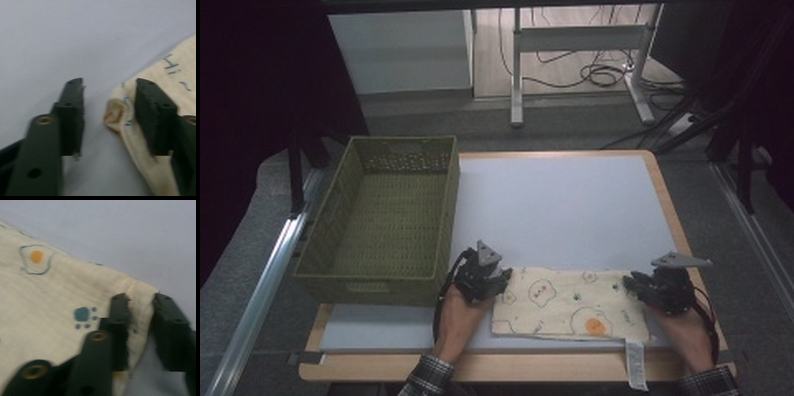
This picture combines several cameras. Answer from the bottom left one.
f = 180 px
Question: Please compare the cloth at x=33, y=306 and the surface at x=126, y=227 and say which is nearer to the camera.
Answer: the cloth at x=33, y=306

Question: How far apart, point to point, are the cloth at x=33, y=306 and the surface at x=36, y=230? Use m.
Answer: about 0.103 m

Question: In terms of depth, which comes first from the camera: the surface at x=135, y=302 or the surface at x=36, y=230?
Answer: the surface at x=135, y=302

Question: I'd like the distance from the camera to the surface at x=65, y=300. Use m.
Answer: about 0.108 m

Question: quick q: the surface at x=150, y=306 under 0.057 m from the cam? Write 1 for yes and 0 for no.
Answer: 0

